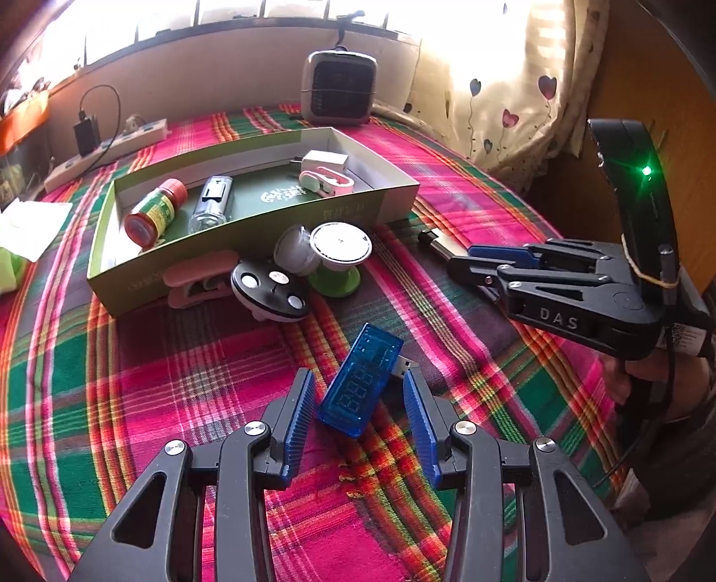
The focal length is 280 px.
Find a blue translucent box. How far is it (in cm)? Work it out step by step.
Pixel: (349, 403)
Endpoints: (339, 369), (382, 390)
Apparent span = √((382 − 339)² + (390 − 369)²) = 48 px
Physical span ≈ 2.1 cm
Distance = focal length × physical span / apparent span = 280 × 2.1 / 48 = 12.2 cm
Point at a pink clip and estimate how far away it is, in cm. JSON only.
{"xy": [321, 180], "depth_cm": 21.8}
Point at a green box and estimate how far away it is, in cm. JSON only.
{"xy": [125, 276], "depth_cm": 11.1}
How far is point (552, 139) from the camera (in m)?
0.601
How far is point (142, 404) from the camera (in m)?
0.101
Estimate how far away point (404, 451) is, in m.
0.114
